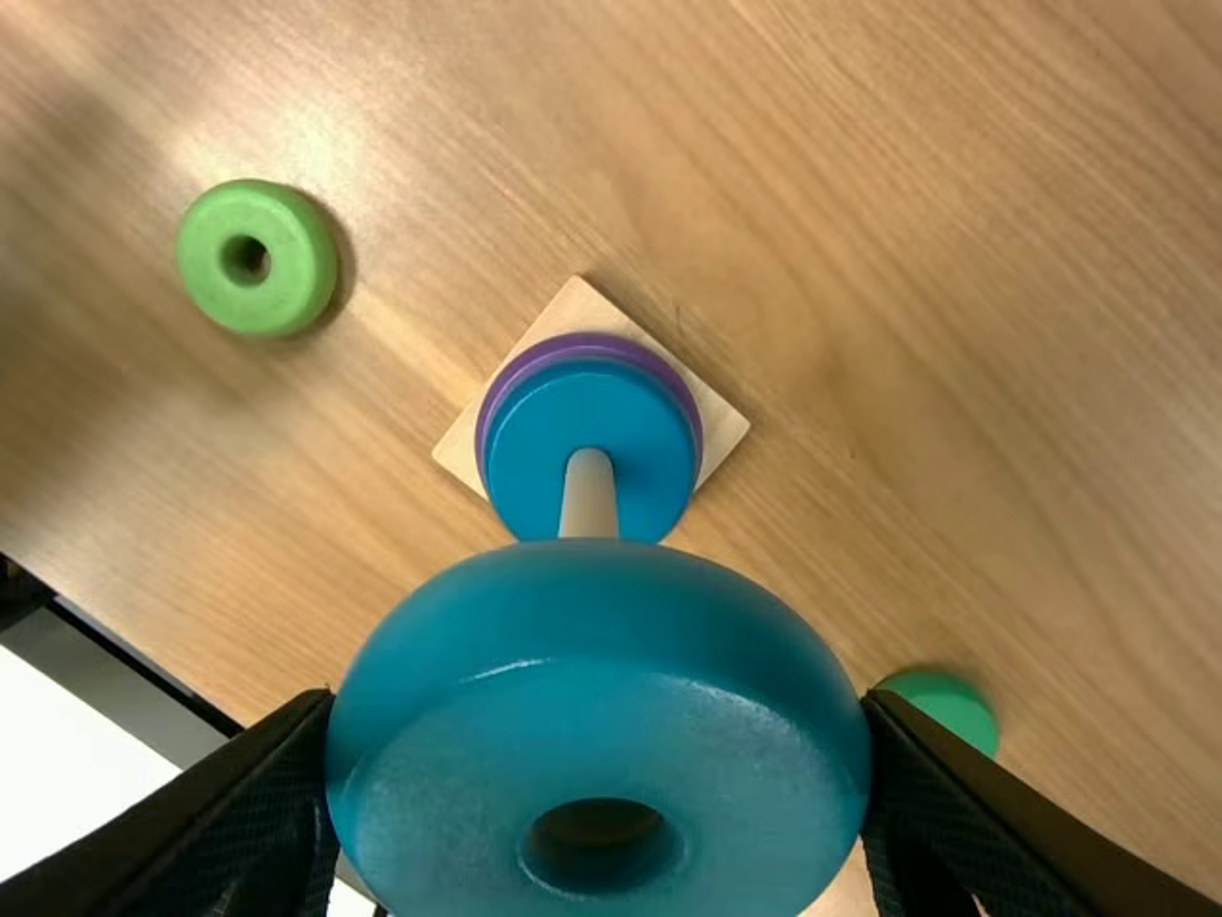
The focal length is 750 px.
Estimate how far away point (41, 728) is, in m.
0.327
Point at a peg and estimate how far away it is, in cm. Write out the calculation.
Position in the image: (589, 497)
Edges: (564, 492), (615, 492)
Span in pixels = 615 - 564 = 51 px
True span: about 1.3 cm
Distance = focal length * true span / span in pixels = 750 * 1.3 / 51 = 19.1 cm
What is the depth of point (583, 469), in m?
0.206
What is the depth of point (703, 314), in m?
0.274
